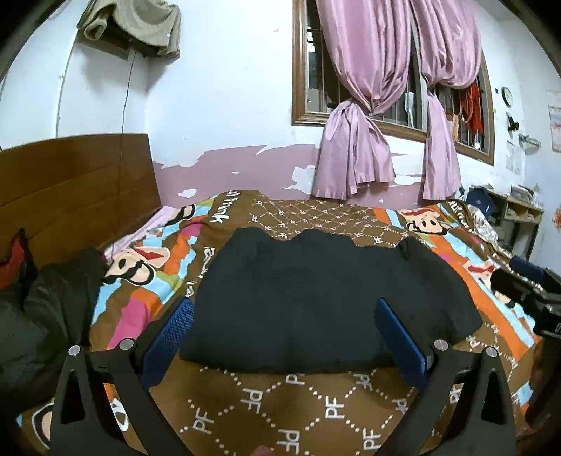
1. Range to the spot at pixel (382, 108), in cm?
100.0 centimeters
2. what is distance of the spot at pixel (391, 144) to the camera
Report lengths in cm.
108.8 centimeters
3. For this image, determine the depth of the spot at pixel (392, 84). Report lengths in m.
0.882 meters
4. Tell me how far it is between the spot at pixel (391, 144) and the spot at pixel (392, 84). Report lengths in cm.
38.4 centimeters
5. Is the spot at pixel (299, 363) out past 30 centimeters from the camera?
no
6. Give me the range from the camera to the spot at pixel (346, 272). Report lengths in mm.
315 millimeters
